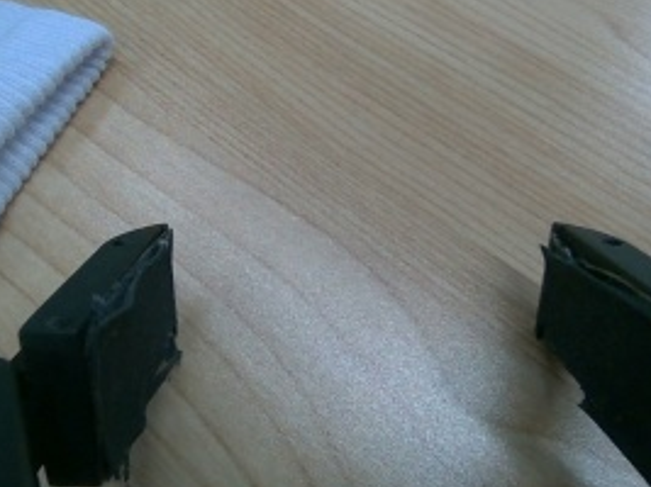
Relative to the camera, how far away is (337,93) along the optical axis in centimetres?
13.1

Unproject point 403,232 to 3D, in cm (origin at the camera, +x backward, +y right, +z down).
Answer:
(-11.5, 1.7, -0.2)

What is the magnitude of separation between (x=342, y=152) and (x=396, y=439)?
6.3 centimetres

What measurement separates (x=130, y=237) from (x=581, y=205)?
0.310 ft

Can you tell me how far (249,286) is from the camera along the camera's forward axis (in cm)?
10.9

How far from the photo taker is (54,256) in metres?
0.111

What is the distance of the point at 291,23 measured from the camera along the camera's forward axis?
0.141 m

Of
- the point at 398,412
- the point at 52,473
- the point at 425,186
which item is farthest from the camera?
the point at 425,186

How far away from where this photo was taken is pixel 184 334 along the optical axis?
105 mm

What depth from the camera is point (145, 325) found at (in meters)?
0.077

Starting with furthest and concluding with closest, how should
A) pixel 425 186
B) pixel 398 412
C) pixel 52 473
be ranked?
pixel 425 186
pixel 398 412
pixel 52 473

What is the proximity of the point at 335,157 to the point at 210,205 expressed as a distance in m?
0.031

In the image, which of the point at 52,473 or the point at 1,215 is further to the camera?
the point at 1,215

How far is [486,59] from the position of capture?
136 millimetres

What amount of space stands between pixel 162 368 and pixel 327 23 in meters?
0.099

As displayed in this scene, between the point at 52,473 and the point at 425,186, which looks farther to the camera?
the point at 425,186

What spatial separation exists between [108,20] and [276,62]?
4.9cm

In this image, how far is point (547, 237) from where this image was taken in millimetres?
115

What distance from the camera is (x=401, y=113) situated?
129mm

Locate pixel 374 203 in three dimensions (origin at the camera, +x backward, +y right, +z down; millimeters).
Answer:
(-118, 11, -9)

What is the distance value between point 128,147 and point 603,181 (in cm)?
11.0

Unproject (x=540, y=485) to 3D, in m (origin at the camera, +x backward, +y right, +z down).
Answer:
(-0.094, 0.037, 0.042)

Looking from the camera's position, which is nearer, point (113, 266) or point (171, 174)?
point (113, 266)
